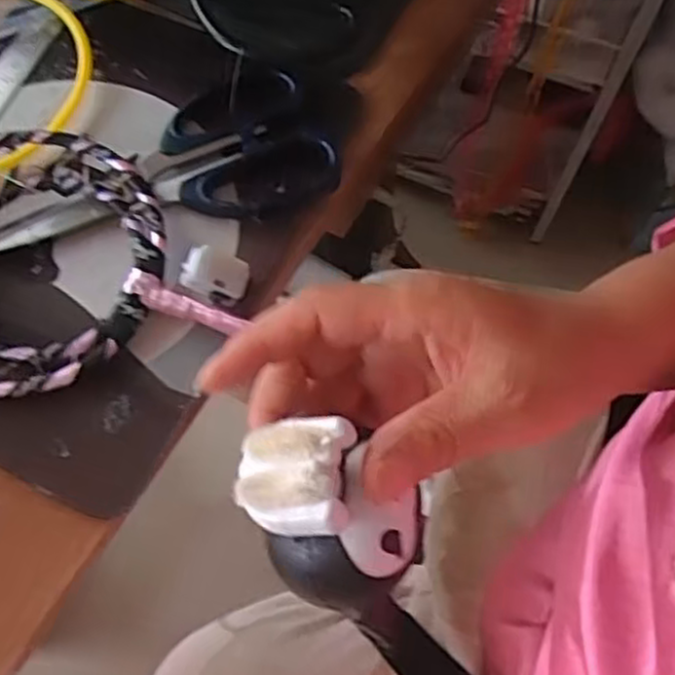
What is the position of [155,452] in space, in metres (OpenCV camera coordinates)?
(-0.077, 0.048, 0.316)

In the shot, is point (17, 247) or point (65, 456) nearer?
point (65, 456)

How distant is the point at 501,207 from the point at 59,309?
898 mm

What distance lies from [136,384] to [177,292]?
4.4cm

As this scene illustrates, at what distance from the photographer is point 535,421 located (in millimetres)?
242

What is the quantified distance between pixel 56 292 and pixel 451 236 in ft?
2.96

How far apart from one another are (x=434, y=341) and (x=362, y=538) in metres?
0.07

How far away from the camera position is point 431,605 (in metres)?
0.50

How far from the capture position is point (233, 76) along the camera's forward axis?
1.237ft

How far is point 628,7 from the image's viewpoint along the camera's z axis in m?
0.81

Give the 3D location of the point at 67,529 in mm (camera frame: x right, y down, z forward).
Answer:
(-109, 77, 303)

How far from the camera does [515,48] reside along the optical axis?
852mm

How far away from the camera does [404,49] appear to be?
15.98 inches

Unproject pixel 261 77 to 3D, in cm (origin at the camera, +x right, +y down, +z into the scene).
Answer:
(-3.9, -13.3, 37.8)

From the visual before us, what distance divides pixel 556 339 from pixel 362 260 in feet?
2.50

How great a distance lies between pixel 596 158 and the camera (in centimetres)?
103.3

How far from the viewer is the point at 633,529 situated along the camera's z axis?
33.4 cm

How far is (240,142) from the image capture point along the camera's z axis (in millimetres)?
367

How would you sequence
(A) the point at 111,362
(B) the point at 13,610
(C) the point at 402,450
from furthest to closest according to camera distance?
(A) the point at 111,362 > (B) the point at 13,610 > (C) the point at 402,450

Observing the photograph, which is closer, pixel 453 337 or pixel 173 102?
pixel 453 337

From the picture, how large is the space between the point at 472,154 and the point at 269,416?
0.88 metres

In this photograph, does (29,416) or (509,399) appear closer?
(509,399)

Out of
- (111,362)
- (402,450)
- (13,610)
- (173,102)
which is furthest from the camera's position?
(173,102)
